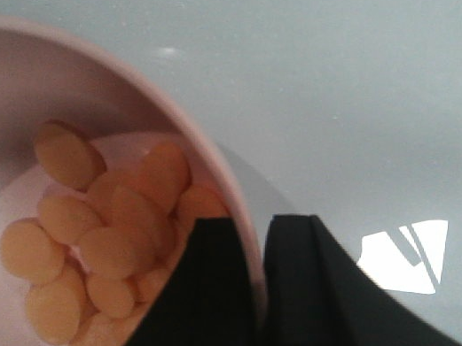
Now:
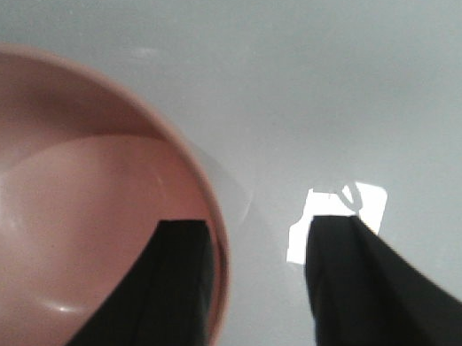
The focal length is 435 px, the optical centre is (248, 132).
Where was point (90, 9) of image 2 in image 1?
[194, 14]
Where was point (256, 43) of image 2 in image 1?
[400, 27]
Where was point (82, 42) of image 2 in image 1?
[186, 54]
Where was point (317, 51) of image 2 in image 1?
out of view
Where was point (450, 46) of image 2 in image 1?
out of view
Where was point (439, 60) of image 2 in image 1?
out of view
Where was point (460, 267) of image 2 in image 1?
out of view
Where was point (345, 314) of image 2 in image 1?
on the gripper
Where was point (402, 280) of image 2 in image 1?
on the gripper
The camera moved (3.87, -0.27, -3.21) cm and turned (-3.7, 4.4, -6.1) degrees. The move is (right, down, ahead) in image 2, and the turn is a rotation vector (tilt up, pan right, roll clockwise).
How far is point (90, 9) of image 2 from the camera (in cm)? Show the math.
In image 1: (194, 14)
Lens distortion: small
Corrected for the turn = (194, 14) rotated by (3.7, -4.4, 6.1) degrees = (173, -25)
Shift in x = 173 - 90 = 83 px
Pixels from centre = 173 - 248 = -75 px
Depth = (focal length · move right - pixels from centre · move ahead) / shift = (435 · 3.87 - (-75) · (-3.21)) / 83 = (1683.45 - 240.75) / 83 = 1442.7 / 83 = 17.4 cm
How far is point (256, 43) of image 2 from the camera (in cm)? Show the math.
In image 1: (400, 27)
Lens distortion: small
Corrected for the turn = (400, 27) rotated by (3.7, -4.4, 6.1) degrees = (377, 15)
Shift in x = 377 - 256 = 121 px
Pixels from centre = 377 - 248 = 129 px
Depth = (focal length · move right - pixels from centre · move ahead) / shift = (435 · 3.87 - 129 · (-3.21)) / 121 = (1683.45 - (-414.09)) / 121 = 2097.54 / 121 = 17.3 cm
